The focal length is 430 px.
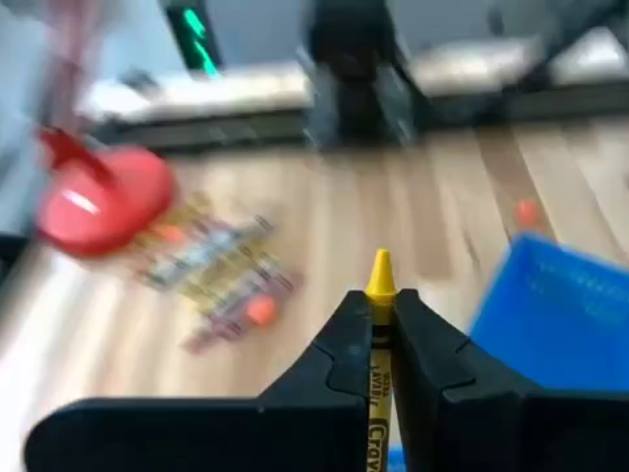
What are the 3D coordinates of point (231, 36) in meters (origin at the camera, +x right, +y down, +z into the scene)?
(-0.268, -0.647, 1.388)

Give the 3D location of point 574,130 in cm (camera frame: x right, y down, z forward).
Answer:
(29.9, -12.1, 46.9)

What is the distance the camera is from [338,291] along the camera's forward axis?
384 mm

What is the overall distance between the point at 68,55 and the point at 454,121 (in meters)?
0.400

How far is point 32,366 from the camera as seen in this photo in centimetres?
38.4

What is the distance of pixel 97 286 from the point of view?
0.430 m

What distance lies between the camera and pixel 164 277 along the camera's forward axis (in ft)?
1.376

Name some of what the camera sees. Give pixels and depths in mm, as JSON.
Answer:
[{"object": "yellow crayon", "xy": [380, 278], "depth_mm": 102}]

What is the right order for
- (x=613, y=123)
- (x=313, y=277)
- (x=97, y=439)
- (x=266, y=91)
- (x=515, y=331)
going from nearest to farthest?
(x=97, y=439) < (x=515, y=331) < (x=313, y=277) < (x=613, y=123) < (x=266, y=91)

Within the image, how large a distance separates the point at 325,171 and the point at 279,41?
105.9cm

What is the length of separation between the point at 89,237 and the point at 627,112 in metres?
0.605

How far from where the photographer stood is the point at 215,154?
0.535 metres

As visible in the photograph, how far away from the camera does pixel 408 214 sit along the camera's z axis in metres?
0.428

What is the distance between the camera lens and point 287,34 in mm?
1361

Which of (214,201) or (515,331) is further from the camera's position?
(214,201)

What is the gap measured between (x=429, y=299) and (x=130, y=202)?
0.325 metres

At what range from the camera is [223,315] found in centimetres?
38.3

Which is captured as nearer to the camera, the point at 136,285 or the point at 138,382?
the point at 138,382
